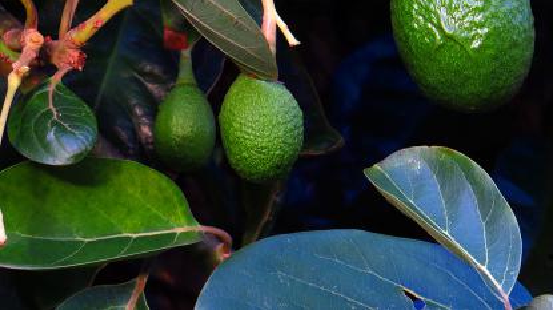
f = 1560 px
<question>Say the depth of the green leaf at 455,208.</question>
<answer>about 0.802 m</answer>
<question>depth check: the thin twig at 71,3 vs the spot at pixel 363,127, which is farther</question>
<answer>the spot at pixel 363,127</answer>
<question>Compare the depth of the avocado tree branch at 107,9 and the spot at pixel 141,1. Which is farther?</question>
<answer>the spot at pixel 141,1</answer>
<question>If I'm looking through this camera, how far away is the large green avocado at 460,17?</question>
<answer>about 0.822 m</answer>
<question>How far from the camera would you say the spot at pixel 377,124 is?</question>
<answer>about 1.155 m</answer>
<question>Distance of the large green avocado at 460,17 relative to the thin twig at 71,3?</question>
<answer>about 0.206 m</answer>
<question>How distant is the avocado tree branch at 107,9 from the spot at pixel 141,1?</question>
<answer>about 0.133 m</answer>
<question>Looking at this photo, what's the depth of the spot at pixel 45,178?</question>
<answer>about 0.810 m</answer>
